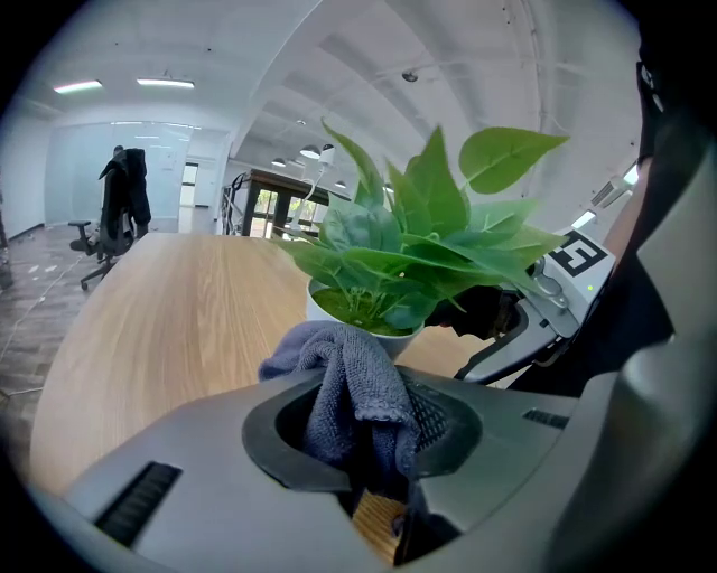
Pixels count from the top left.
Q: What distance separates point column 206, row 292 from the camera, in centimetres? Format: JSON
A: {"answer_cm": 22.1}
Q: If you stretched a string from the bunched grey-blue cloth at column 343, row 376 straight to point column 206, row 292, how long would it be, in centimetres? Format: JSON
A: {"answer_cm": 27.7}
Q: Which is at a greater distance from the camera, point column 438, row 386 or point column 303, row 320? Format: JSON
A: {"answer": "point column 303, row 320"}
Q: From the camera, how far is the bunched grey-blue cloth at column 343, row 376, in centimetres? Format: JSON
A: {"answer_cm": 8.3}
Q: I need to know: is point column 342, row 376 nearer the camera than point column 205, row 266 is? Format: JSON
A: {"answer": true}
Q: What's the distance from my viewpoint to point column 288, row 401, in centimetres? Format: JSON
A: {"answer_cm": 6.4}
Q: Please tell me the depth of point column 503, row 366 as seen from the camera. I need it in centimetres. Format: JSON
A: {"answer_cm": 8.9}
